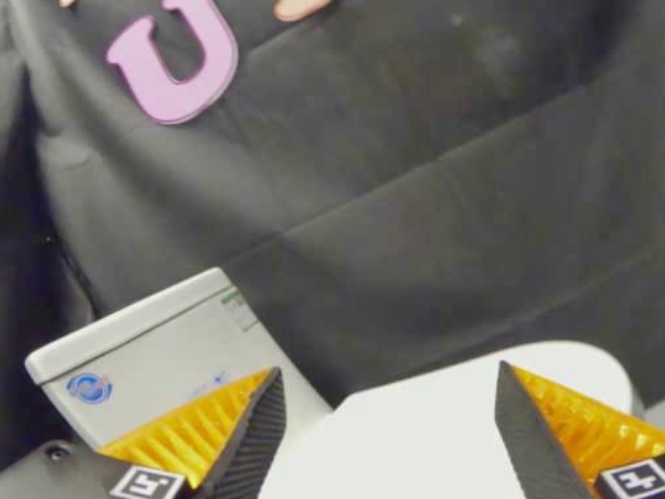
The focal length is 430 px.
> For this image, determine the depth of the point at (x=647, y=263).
62.1 centimetres
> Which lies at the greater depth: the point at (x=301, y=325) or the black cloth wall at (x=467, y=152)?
The point at (x=301, y=325)
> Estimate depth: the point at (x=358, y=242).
75.1 centimetres
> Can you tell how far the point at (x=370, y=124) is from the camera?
70.8 centimetres
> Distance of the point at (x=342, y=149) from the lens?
73.0 centimetres
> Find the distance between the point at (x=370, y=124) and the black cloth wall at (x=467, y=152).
17.6 centimetres
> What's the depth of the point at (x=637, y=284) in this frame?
63.1 centimetres
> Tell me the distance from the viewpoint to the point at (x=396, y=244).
73.6 centimetres
